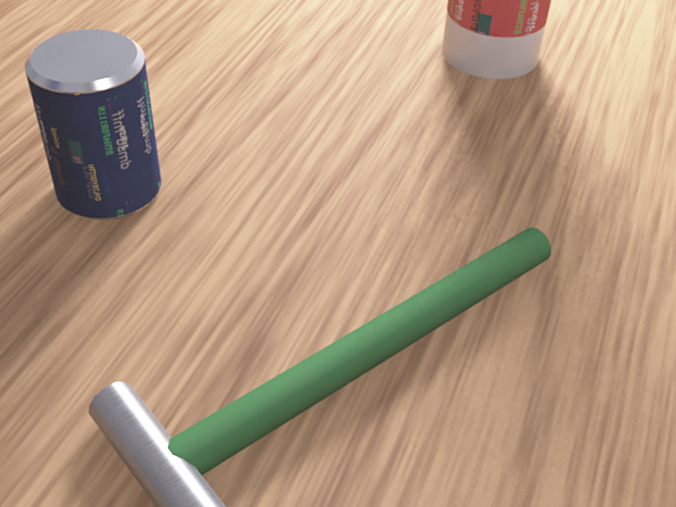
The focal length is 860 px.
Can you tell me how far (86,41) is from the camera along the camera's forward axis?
0.557 m

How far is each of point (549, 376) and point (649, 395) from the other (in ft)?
0.190

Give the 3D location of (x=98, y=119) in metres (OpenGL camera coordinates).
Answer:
(-0.149, 0.083, -0.536)

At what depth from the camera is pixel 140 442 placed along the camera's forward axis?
0.434 m

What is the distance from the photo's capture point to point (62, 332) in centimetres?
52.0

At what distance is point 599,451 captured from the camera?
471 millimetres

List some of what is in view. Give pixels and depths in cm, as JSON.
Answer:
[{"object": "can", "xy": [96, 122], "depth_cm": 53.7}, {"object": "hammer", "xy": [294, 388], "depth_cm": 46.5}]

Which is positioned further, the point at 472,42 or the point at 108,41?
the point at 472,42

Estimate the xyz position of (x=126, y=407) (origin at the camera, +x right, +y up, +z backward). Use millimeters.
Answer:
(-110, -81, -449)

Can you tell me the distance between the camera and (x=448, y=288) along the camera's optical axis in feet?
1.715

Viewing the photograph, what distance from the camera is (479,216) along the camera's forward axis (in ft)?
2.011

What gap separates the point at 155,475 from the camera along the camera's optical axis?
42.3 centimetres

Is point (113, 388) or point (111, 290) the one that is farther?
point (111, 290)

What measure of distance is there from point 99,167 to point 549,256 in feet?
0.987

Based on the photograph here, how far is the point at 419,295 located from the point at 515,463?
4.51 inches

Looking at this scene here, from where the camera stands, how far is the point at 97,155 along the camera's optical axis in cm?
55.4

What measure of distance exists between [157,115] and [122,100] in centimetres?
15.4

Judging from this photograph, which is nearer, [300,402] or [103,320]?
[300,402]
